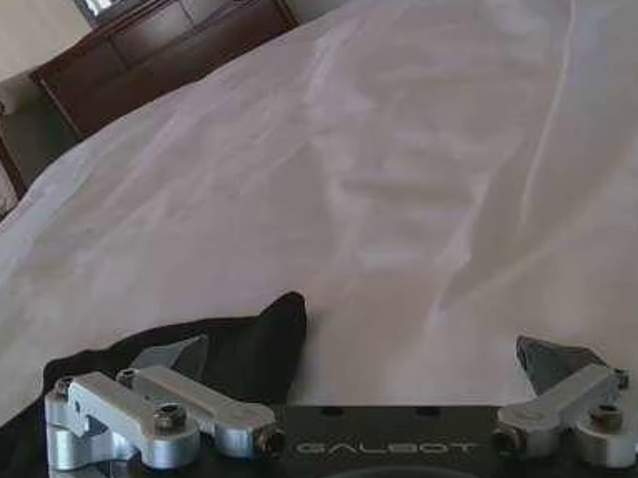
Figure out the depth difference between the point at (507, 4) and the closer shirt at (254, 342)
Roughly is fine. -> 0.28 m
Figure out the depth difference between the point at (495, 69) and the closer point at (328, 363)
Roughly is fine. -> 0.18 m
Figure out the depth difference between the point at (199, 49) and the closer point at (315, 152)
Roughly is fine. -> 2.34 m
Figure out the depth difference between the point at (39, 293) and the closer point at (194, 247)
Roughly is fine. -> 0.11 m
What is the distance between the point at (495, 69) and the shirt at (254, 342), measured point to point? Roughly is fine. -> 0.30 m
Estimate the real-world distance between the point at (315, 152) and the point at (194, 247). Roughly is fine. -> 0.13 m
